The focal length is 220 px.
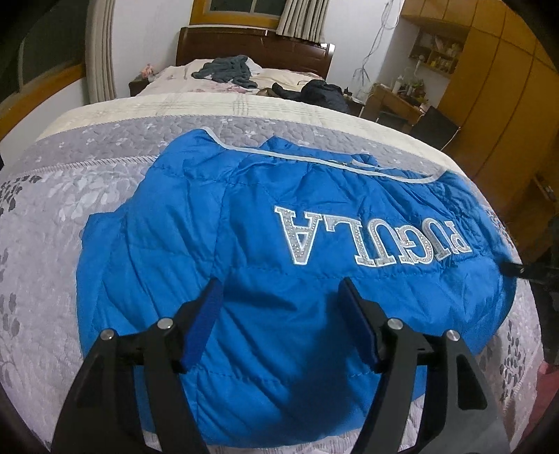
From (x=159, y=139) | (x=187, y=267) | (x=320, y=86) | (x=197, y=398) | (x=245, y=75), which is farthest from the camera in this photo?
(x=245, y=75)

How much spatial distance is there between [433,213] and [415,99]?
9.995 ft

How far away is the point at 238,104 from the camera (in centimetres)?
41.6

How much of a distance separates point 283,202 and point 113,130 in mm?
371

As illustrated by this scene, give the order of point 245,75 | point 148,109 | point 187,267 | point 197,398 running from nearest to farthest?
point 197,398, point 187,267, point 148,109, point 245,75

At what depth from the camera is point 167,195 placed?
137 millimetres

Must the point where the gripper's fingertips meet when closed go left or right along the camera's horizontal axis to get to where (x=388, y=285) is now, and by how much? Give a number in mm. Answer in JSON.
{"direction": "right", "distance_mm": 75}

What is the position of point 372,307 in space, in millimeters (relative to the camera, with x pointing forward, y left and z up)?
(87, -41, -35)

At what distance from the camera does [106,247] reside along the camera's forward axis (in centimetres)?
11.2

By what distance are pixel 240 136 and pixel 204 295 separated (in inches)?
11.34

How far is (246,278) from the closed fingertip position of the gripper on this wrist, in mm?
24

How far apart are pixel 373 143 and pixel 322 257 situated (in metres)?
0.397

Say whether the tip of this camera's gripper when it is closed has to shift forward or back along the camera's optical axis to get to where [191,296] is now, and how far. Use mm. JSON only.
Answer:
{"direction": "back", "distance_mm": 24}

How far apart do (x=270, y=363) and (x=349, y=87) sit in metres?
3.110

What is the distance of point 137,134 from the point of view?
276 millimetres

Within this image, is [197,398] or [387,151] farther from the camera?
[387,151]

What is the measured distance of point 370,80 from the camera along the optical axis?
2226mm

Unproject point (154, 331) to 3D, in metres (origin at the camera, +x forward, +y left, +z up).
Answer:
(0.064, 0.048, -0.038)

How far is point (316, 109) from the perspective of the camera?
1.638ft

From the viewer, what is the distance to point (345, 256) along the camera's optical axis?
0.142 metres

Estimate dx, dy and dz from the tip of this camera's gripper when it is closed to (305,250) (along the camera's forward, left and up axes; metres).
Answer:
(0.007, -0.016, 0.022)

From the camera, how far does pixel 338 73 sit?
7.055 ft

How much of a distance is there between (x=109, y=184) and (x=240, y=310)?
0.236 metres

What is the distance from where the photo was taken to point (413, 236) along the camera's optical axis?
0.174m

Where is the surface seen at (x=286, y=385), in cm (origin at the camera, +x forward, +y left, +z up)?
(8.7, -0.3, -7.7)

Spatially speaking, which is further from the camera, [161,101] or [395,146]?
[395,146]

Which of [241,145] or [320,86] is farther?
[320,86]
